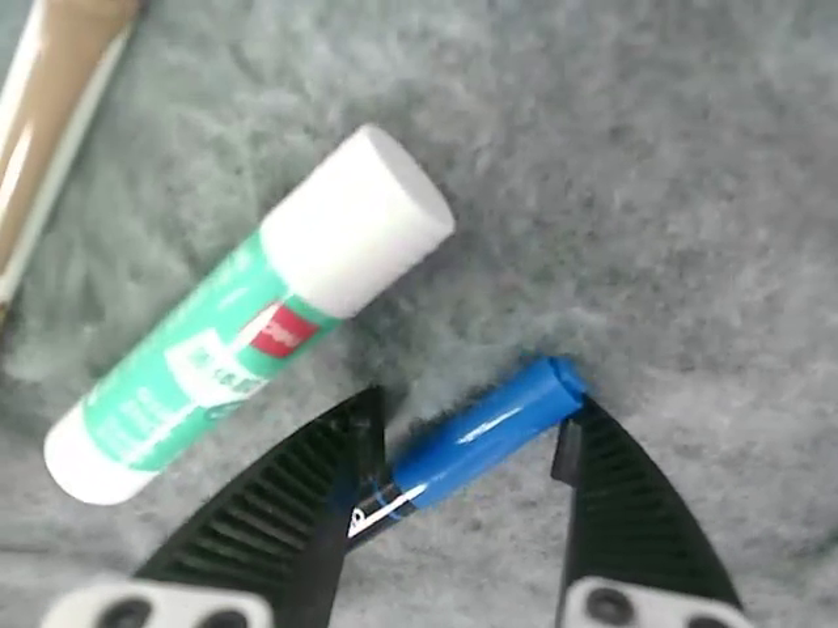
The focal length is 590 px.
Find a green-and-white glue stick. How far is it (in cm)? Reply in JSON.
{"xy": [250, 355], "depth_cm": 9.2}
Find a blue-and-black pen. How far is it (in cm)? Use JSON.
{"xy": [478, 438], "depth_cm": 11.4}
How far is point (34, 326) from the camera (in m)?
0.111
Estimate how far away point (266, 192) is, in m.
0.097
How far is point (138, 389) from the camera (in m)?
0.096
